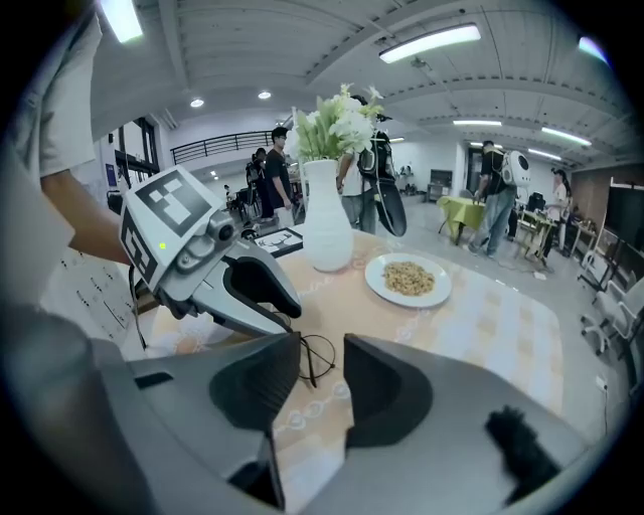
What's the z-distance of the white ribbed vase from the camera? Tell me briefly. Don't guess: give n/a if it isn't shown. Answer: Maybe 255 millimeters.
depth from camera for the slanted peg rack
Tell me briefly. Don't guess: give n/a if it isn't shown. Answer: n/a
